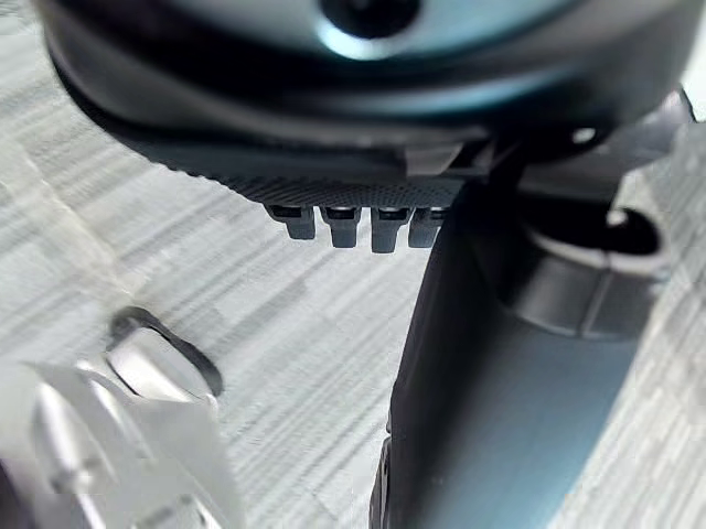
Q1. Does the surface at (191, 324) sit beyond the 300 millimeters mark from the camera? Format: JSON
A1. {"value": true}

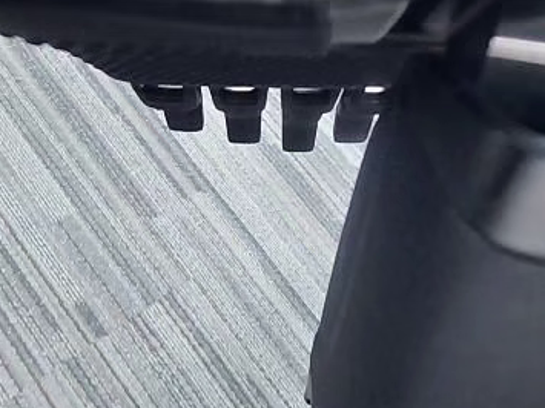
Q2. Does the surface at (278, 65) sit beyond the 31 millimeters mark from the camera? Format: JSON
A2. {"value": true}

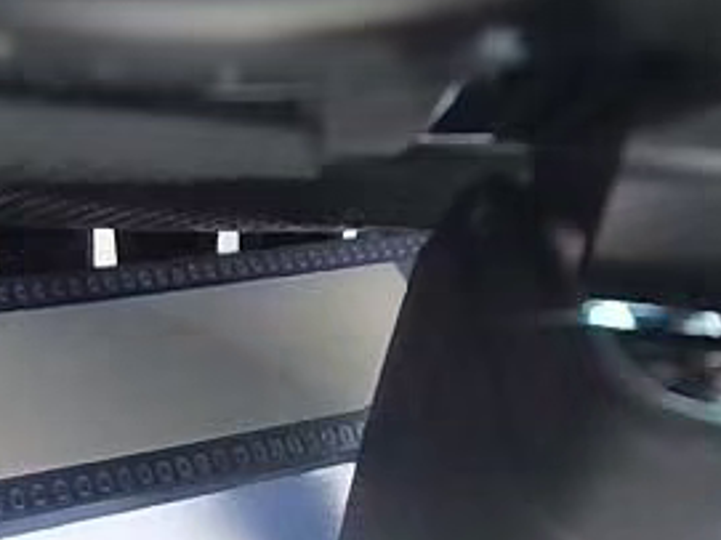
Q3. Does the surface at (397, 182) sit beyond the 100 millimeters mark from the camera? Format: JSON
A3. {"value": false}

